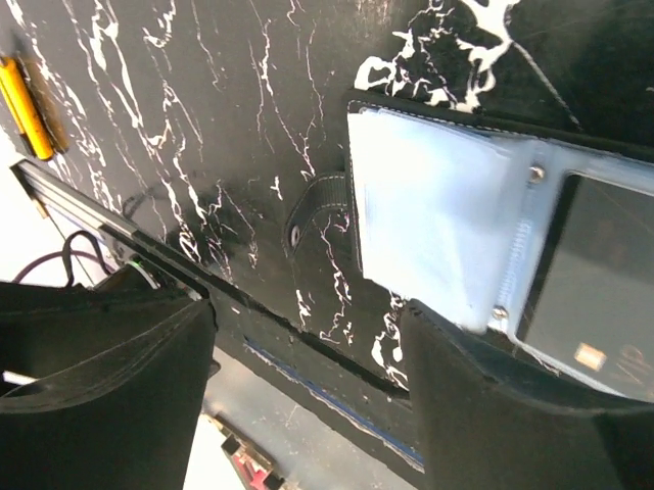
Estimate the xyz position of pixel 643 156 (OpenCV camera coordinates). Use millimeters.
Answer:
(90, -25, 128)

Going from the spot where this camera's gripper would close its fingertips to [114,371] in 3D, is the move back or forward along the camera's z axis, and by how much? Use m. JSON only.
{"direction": "back", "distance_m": 0.067}

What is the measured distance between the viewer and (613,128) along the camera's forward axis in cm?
13.1

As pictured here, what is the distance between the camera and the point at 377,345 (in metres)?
0.29

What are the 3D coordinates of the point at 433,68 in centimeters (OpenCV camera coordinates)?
(3.7, -6.1, 15.4)

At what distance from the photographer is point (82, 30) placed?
0.28m

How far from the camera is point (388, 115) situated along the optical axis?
16.6 centimetres

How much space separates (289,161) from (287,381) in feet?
0.89

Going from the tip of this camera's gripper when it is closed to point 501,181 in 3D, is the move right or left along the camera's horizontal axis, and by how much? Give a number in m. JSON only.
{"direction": "right", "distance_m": 0.068}

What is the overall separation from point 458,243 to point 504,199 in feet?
0.11

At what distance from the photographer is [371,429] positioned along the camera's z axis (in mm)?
376

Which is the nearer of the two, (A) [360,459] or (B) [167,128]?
(B) [167,128]

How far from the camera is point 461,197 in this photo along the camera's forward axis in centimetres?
17.2

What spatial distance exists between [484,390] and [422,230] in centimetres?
12.3

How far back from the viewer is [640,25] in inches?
4.48

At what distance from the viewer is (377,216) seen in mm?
205

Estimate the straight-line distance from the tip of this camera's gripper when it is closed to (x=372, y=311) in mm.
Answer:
126

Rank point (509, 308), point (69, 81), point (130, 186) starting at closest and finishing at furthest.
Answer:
point (509, 308)
point (69, 81)
point (130, 186)

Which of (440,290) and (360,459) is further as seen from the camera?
(360,459)

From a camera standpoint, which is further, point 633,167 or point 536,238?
point 536,238

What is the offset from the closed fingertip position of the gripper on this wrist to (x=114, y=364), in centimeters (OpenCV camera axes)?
(-3.5, 0.3, -6.3)

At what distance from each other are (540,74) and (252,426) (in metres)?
0.64

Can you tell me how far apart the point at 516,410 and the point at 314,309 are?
0.826ft

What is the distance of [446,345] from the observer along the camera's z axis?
10.1 cm

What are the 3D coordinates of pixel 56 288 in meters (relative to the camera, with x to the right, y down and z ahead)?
(-0.103, 0.017, 0.165)

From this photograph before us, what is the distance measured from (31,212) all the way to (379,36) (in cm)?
69.8

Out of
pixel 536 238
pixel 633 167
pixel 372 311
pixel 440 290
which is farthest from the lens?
pixel 372 311
